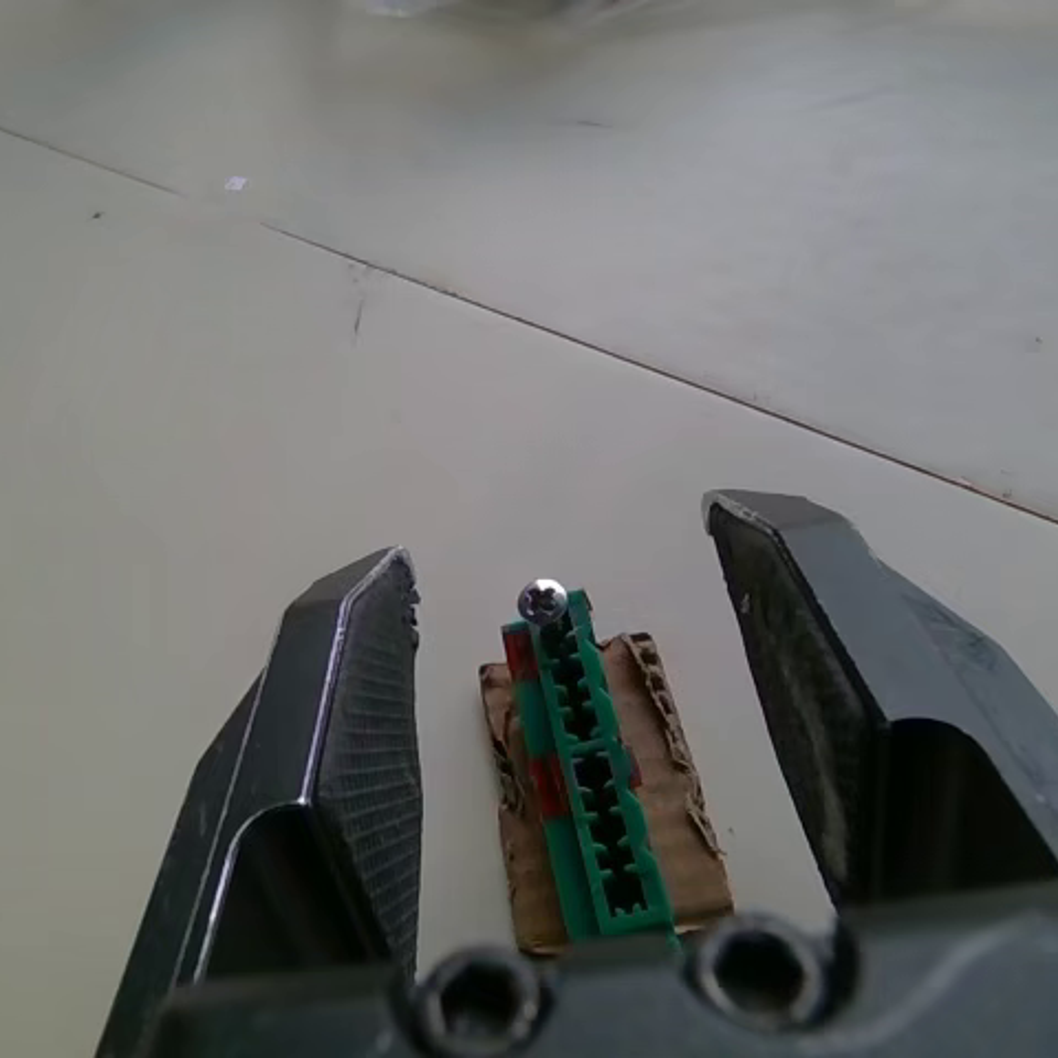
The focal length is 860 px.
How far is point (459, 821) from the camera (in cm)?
12.3
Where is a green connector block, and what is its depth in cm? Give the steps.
Location: (611, 887)
Edges: (539, 786), (630, 761)
Size in pixels = sqrt((630 - 539)^2 + (786 - 761)^2) = 94 px
Real size: about 1.2 cm
Distance = focal length * real size / size in pixels = 860 * 1.2 / 94 = 11.0 cm
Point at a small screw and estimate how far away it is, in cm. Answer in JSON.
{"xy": [543, 605], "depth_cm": 11.3}
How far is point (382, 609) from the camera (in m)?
0.086
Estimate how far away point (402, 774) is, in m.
0.081
